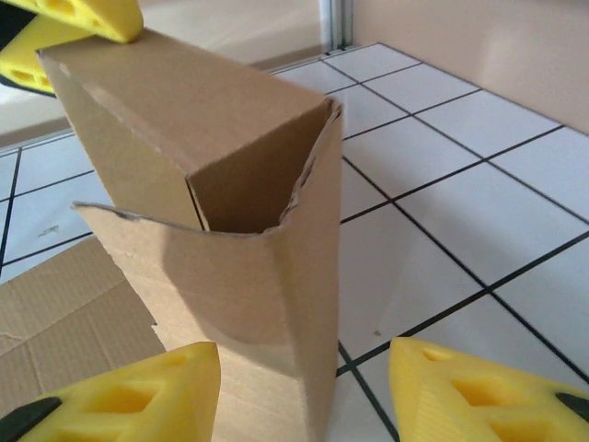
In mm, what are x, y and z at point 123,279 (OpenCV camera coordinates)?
(-122, 39, 259)

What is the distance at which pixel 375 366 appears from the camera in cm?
19.9

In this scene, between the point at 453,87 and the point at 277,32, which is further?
the point at 277,32

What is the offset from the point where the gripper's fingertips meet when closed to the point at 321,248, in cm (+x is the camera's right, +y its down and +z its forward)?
(0.6, -2.8, 1.3)

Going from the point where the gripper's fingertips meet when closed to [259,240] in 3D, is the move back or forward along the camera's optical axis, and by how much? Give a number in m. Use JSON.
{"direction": "back", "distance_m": 0.024}

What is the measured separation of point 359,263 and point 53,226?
0.265 metres

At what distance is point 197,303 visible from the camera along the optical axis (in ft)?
0.310

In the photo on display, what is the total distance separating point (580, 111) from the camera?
32.5 centimetres

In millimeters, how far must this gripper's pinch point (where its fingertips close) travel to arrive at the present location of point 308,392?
33

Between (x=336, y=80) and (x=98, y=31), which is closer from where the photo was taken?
(x=98, y=31)

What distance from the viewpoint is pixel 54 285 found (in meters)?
0.258

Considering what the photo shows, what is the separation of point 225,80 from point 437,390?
10.6 centimetres

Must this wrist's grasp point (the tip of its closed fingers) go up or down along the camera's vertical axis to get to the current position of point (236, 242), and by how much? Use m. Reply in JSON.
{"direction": "up", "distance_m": 0.031}

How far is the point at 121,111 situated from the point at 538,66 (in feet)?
1.269

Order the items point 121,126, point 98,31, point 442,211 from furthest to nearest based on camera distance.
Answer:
point 442,211 > point 98,31 > point 121,126

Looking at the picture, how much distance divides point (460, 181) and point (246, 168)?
0.841 ft

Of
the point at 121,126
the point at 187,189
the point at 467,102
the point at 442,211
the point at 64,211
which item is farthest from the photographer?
the point at 467,102

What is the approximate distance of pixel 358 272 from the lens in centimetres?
24.6

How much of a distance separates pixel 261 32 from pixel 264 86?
0.521m

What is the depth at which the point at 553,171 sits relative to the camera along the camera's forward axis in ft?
0.973

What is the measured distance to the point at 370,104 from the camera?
41.0 centimetres

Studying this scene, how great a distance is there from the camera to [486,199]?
0.928 feet

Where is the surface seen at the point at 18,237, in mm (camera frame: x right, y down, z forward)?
(-237, 11, 310)

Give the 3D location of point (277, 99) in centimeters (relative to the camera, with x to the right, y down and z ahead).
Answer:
(-0.5, -3.6, 10.5)

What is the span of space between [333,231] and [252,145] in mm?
43

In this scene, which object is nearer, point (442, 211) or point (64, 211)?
point (442, 211)

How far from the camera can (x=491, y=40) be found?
37.8 cm
